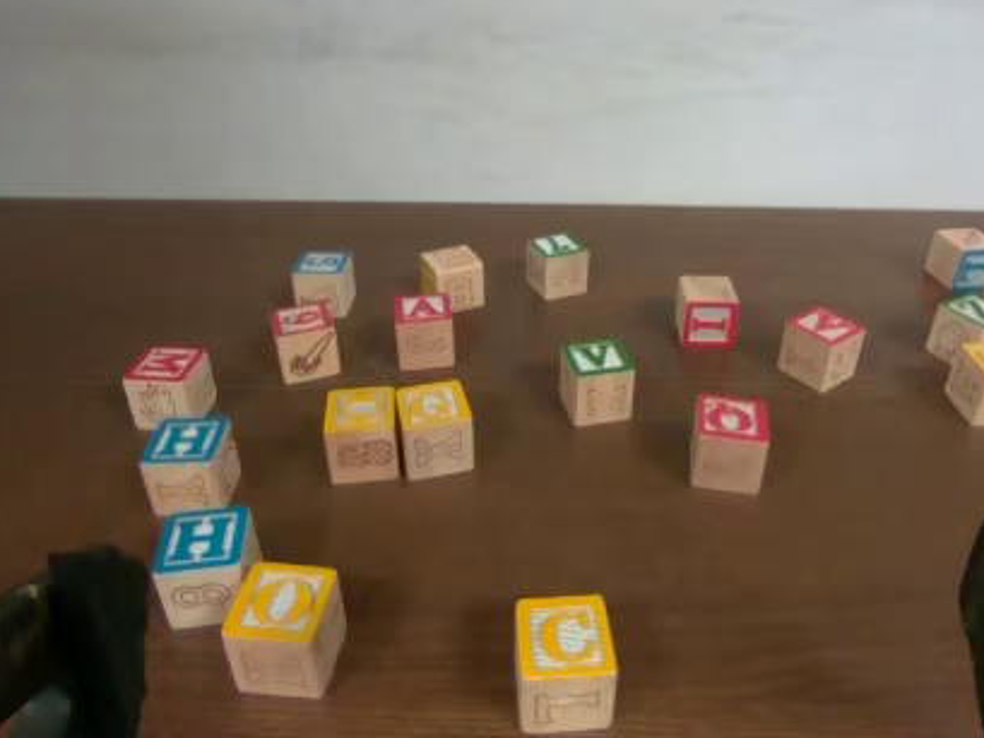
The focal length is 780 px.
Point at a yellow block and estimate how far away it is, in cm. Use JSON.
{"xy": [564, 621], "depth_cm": 25.1}
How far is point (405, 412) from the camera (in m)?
0.351
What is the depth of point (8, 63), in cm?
60.5
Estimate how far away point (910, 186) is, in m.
0.636
